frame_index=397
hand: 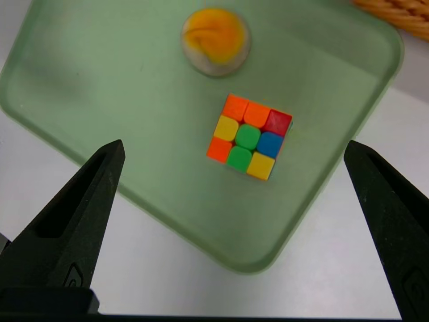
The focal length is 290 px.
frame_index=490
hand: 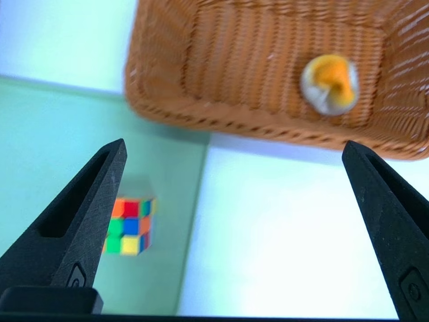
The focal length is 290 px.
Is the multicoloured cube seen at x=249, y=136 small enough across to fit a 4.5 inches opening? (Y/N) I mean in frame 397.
Y
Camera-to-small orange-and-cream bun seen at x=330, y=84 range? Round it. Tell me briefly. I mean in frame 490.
The depth is 12 inches.
